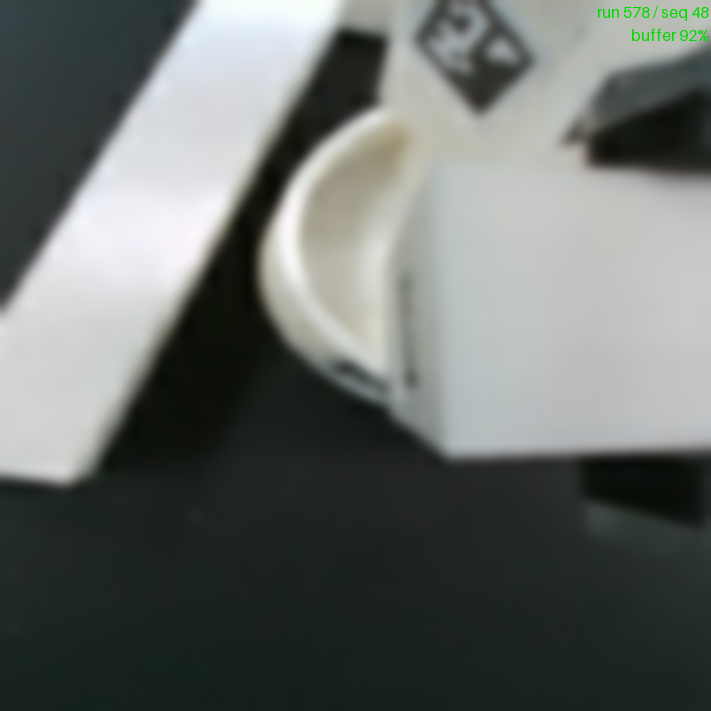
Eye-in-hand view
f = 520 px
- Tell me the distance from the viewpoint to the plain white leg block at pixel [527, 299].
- 7.2 cm.
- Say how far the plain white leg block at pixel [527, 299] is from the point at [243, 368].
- 9.4 cm.
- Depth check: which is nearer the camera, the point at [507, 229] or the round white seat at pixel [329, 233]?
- The point at [507, 229].
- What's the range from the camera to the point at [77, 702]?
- 14.3 cm.
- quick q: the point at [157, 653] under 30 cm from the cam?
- Yep.
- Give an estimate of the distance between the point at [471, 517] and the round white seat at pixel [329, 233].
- 8.9 cm.
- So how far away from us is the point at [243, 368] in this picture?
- 15.9 cm.
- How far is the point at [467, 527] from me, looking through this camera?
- 16.1 cm.
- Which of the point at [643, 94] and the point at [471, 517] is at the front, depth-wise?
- The point at [643, 94].
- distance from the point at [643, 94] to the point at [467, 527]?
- 12.5 cm.
